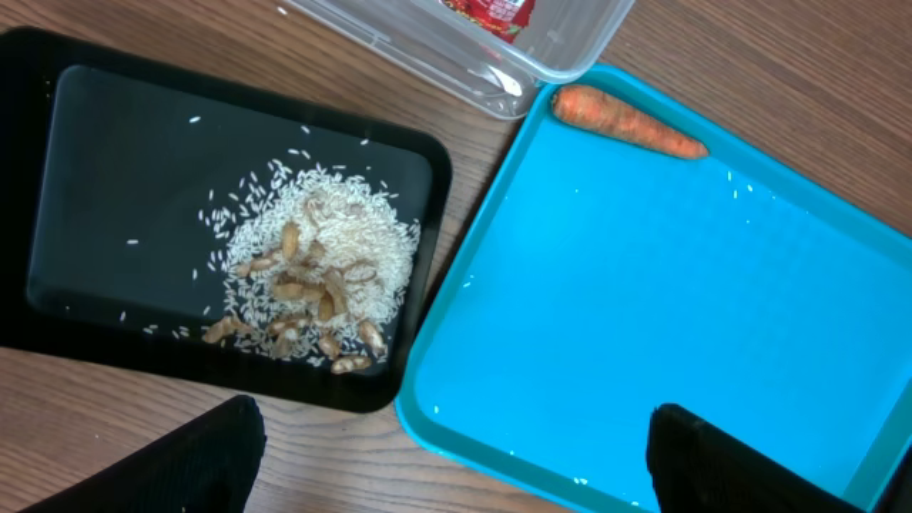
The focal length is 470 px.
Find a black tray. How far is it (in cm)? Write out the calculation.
Position in the image: (103, 101)
Edges: (167, 375), (231, 82)
Apparent size = √((231 - 167)² + (375 - 82)²) = 300 px
Real size ≈ 19.7 cm
Depth = focal length × real size / apparent size = 470 × 19.7 / 300 = 30.9 cm
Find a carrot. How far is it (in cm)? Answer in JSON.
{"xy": [587, 109], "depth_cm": 30.4}
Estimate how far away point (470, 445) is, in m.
0.35
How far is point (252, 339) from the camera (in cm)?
32.6
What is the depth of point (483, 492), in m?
0.36
